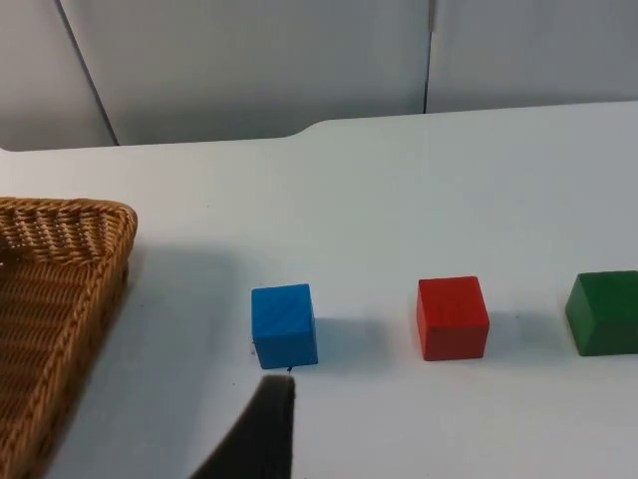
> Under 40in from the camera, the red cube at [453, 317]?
Yes
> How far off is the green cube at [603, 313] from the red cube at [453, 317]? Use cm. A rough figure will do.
Approximately 11cm
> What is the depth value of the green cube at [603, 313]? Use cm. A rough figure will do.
Approximately 45cm
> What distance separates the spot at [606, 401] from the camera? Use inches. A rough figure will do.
Approximately 18in
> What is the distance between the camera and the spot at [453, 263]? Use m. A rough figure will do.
Approximately 0.55m
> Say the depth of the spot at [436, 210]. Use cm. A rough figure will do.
Approximately 60cm
